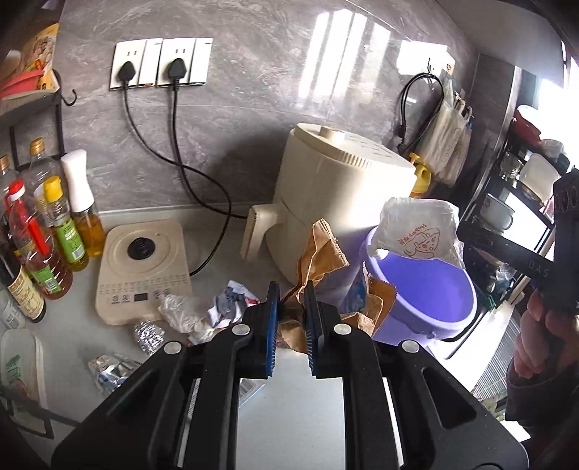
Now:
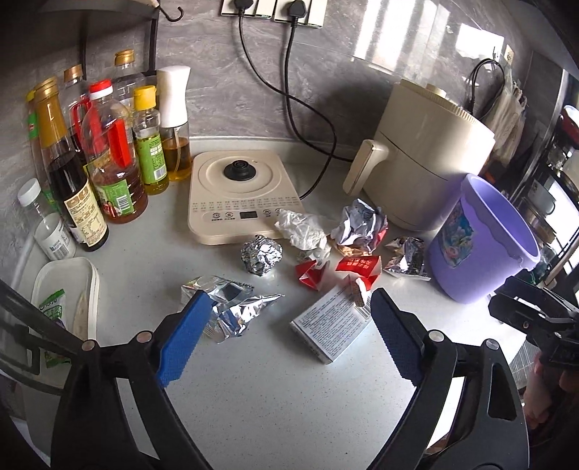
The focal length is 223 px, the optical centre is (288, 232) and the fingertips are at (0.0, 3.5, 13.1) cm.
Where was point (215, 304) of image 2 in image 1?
[106, 380]
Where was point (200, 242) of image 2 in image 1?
[105, 322]
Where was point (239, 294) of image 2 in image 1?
[127, 373]
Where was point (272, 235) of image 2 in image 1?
[158, 318]
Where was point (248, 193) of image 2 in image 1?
[145, 273]
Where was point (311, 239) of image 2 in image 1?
[186, 324]
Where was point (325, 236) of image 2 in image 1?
[199, 320]
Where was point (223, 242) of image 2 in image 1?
[121, 323]
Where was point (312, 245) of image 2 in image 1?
[187, 329]
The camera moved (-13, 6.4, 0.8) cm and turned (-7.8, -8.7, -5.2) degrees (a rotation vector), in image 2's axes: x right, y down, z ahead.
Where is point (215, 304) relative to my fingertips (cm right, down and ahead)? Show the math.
In image 1: (106, 380)
Lens distortion: too large to triangulate
Estimated depth: about 19.6 cm
Right of the camera: about -7.0 cm
Down from the camera: about 6.9 cm
Offset = (right, down, depth) - fingertips = (-7.0, 6.9, 19.6) - (0.0, 3.5, 13.1) = (-7.0, 3.4, 6.5) cm
Between the fingers? no
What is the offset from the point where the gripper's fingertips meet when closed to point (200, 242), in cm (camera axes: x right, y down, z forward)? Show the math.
In image 1: (105, 322)
Lens distortion: too large to triangulate
Estimated depth: about 27.3 cm
Right of the camera: about -11.5 cm
Down from the camera: about 1.3 cm
Offset = (right, down, depth) - fingertips = (-11.5, 1.3, 27.3) - (0.0, 3.5, 13.1) = (-11.5, -2.2, 14.2) cm
Between the fingers? no
